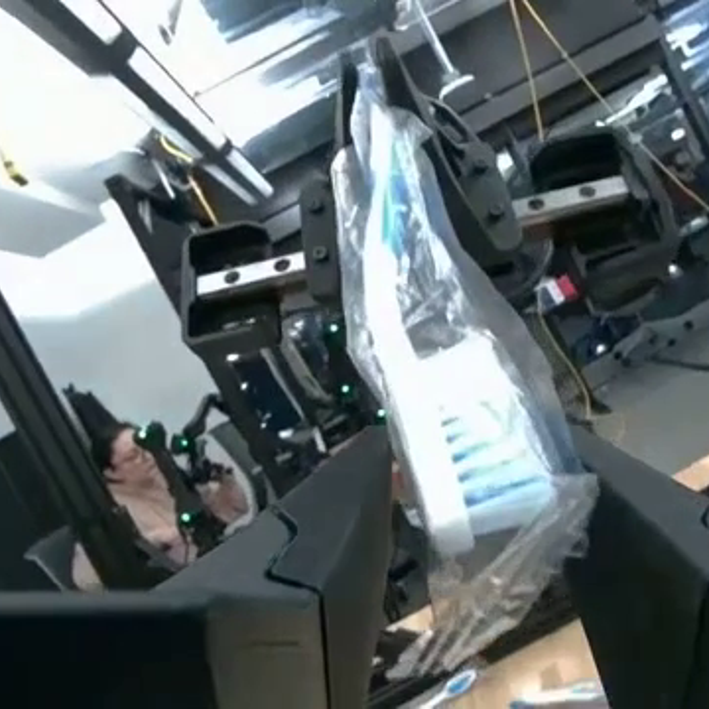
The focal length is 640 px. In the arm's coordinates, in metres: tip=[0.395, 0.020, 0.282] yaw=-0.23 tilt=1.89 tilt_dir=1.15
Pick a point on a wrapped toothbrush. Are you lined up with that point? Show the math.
Wrapped toothbrush: at (434, 402)
Where the gripper would land, going straight down: (482, 458)
Gap right in the picture: about -0.003 m
Gap up in the picture: about -0.015 m, after correcting for the viewing angle (in raw pixels, the point is above the landing spot)
Picture right, in the arm's axes = (cos(yaw), sin(yaw)) = (cos(-0.23), sin(-0.23)) = (0.974, -0.228)
Picture up, in the arm's axes = (-sin(yaw), cos(yaw)) = (0.228, 0.974)
Move = gap right * picture right + gap up * picture up = -0.003 * (0.974, -0.228) + (-0.015) * (0.228, 0.974) = (-0.006, -0.014) m
New position = tip + move = (0.395, 0.020) + (-0.006, -0.014) = (0.389, 0.006) m
Length of the move = sqrt((-0.006)^2 + (-0.014)^2) = 0.015 m
Lined up (within 0.02 m)? 0.015 < 0.02, so yes
